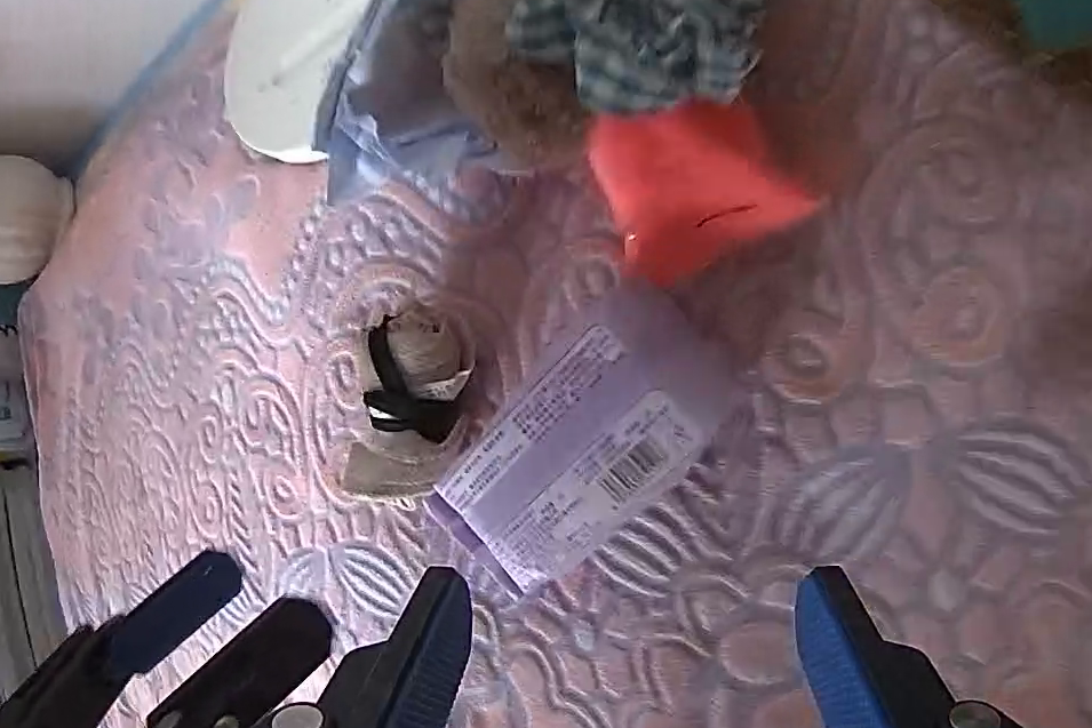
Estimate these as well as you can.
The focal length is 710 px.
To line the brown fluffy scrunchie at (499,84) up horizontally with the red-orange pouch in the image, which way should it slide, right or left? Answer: right
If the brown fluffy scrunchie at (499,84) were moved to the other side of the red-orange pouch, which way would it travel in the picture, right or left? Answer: right
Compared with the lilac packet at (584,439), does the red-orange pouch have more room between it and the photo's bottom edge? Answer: yes
